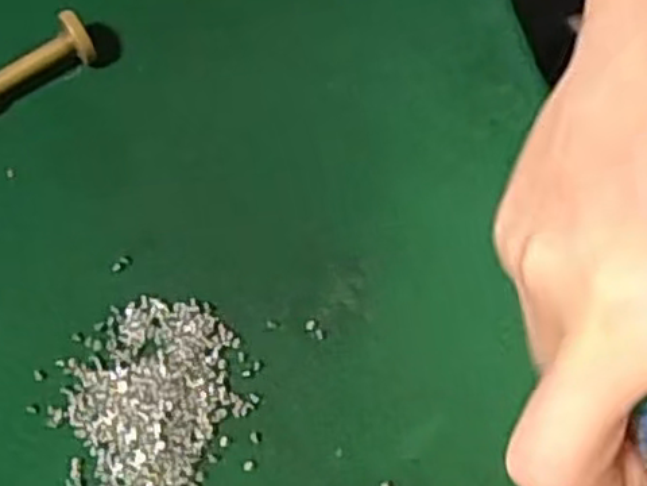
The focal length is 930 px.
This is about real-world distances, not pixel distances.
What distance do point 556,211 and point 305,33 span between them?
11.1 cm

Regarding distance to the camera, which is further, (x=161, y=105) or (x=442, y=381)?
(x=161, y=105)

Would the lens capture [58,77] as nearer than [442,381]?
No

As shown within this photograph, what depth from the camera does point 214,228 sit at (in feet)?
0.827

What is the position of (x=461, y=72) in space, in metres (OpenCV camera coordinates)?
(0.039, -0.048, 0.275)

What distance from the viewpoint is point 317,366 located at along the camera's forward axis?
238 mm

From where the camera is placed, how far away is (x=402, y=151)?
26.3cm

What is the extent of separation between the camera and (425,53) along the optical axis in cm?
27.7

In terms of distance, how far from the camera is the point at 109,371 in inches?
9.20

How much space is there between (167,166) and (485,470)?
0.386 ft

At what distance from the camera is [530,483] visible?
0.639 feet

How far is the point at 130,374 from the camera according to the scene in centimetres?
23.3

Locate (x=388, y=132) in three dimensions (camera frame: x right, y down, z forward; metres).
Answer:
(0.018, -0.030, 0.265)

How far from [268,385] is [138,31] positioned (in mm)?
115

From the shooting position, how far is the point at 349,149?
0.263 m

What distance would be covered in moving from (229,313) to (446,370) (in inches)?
2.27

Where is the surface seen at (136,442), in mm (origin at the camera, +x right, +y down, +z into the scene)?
(-46, 49, 225)

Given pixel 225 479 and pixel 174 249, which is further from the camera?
pixel 174 249

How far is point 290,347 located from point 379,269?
0.032 metres

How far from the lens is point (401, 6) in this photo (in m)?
0.284

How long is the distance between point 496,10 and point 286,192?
8.5 centimetres
